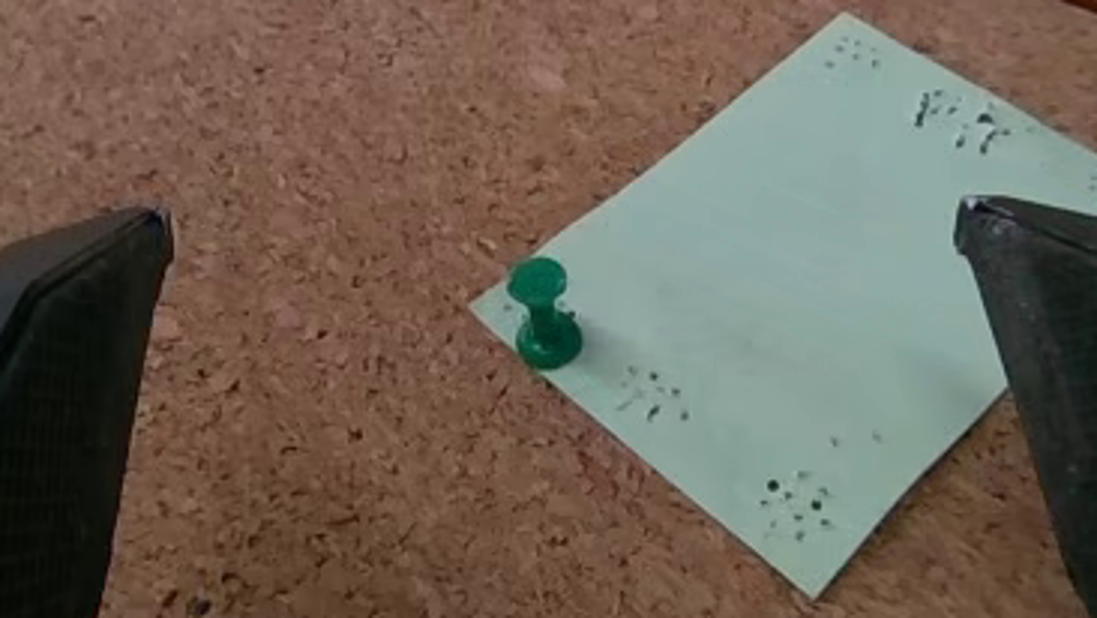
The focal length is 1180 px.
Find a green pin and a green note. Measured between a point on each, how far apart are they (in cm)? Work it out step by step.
Green pin: at (547, 337), depth ≈ 13.5 cm
Green note: at (786, 352), depth ≈ 13.3 cm
Gap across the image ≈ 2.7 cm
Depth gap = 13.5 - 13.3 = 0.2 cm
Total distance = sqrt(gap across the image^2 + depth gap^2) = sqrt(2.7^2 + 0.2^2) = 2.7 cm
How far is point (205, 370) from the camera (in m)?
0.137
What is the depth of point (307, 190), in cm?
15.7
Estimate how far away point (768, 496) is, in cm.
12.1
